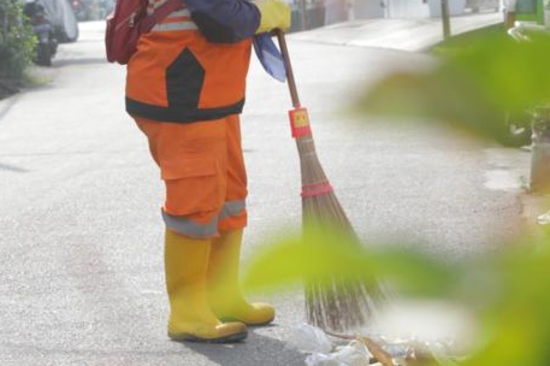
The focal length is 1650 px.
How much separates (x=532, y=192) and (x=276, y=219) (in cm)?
33

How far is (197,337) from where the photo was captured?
16.9 ft

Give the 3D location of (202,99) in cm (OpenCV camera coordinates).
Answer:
(-22, -25, 501)

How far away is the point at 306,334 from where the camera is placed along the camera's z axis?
4717 mm

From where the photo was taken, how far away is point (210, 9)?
486cm

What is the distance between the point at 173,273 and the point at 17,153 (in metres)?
6.90

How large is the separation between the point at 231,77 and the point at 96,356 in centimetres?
95

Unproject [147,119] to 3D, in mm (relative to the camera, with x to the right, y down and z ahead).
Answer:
(-395, -195, 5092)

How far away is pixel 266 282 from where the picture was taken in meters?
0.37

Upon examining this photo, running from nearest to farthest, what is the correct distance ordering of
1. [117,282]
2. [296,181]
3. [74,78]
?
1. [117,282]
2. [296,181]
3. [74,78]

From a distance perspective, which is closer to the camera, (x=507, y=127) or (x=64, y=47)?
(x=507, y=127)

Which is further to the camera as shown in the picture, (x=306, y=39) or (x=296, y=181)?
(x=306, y=39)

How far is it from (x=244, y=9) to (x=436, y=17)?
155 inches

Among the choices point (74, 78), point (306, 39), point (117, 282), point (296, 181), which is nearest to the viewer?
point (117, 282)

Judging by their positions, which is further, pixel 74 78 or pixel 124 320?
pixel 74 78

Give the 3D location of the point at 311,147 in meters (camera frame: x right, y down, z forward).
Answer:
(0.11, -0.11, 4.97)

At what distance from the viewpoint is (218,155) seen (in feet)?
16.6

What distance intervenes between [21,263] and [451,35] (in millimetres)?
6595

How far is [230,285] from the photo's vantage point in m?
0.45

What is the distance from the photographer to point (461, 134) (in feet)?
1.23

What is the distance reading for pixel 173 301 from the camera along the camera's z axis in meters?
5.23

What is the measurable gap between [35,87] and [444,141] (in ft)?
68.6

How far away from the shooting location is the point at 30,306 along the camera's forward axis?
5893 mm
